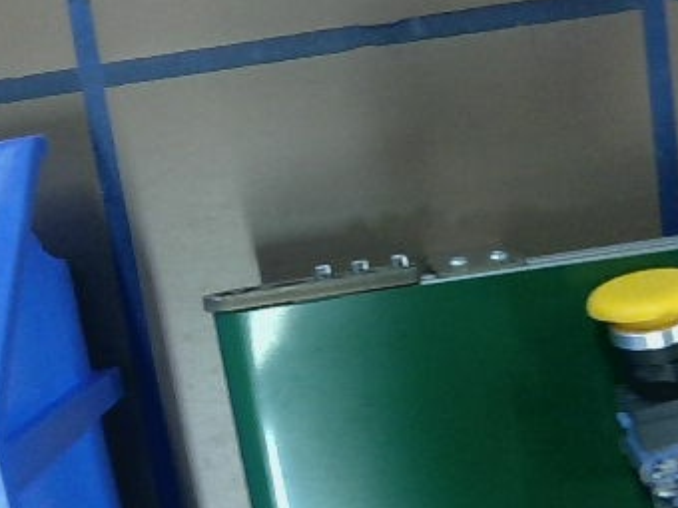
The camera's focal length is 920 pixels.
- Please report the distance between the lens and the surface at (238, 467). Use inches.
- Estimated at 16.5 inches.
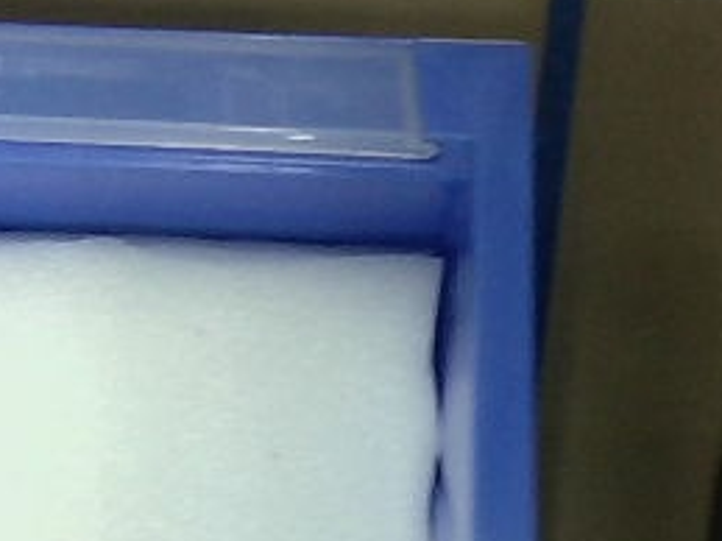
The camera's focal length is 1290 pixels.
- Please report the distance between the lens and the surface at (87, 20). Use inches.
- Estimated at 14.1 inches.
